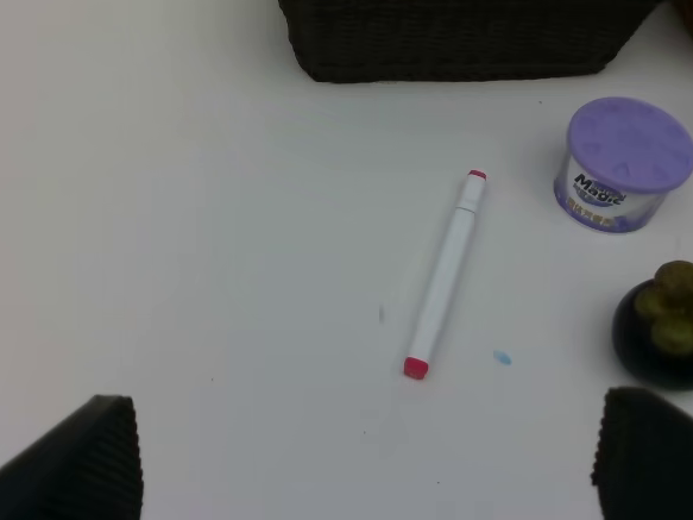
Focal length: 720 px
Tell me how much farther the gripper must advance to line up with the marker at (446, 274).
approximately 0.389 m
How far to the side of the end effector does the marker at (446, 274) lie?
0.074 m to the right
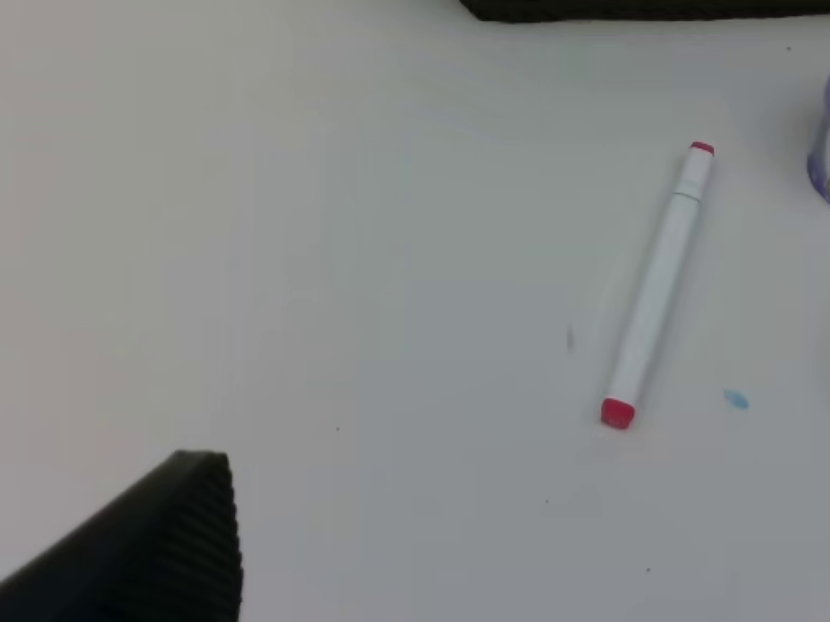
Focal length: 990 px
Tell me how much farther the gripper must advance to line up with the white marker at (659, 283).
approximately 0.390 m
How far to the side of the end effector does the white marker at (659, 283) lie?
0.074 m to the right
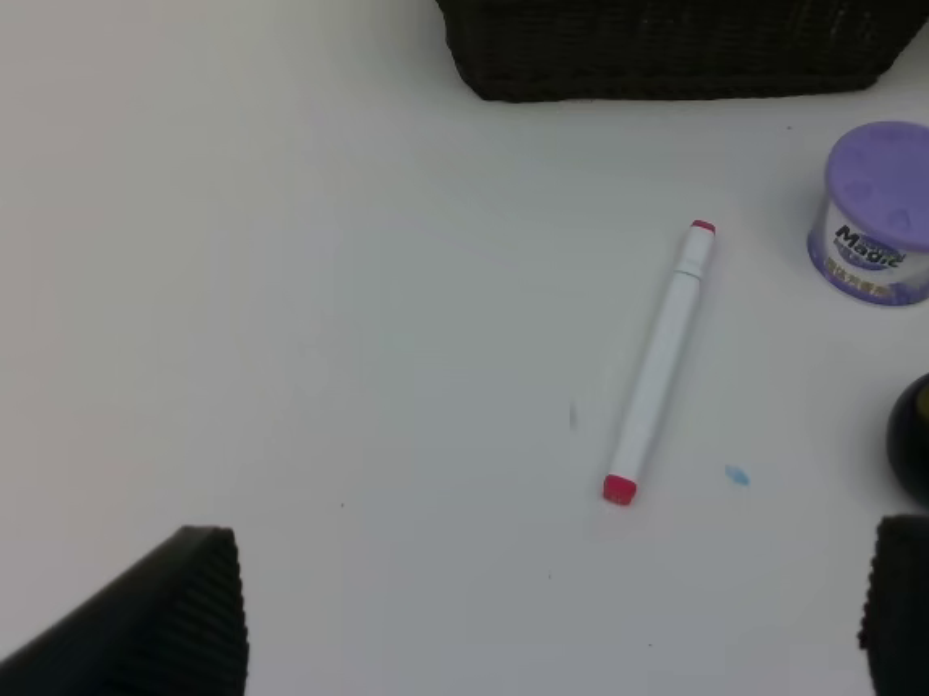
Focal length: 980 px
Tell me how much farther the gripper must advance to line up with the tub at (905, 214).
approximately 0.321 m
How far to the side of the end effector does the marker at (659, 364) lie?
0.057 m to the right
